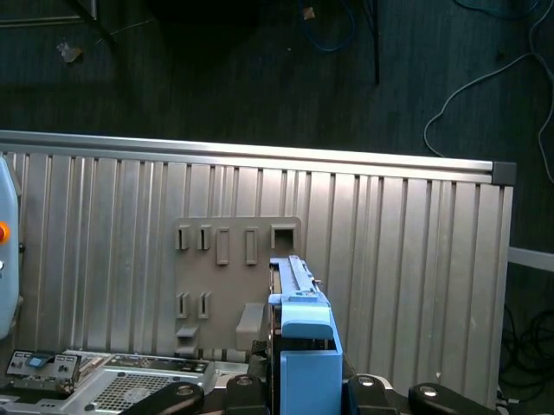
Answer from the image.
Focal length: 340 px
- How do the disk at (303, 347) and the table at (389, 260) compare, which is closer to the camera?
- the disk
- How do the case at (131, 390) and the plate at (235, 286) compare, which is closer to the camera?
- the case
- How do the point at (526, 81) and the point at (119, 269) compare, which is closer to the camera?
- the point at (119, 269)
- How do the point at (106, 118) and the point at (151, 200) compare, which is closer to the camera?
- the point at (151, 200)
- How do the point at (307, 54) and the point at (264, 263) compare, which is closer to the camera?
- the point at (264, 263)
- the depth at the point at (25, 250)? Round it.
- 23 inches
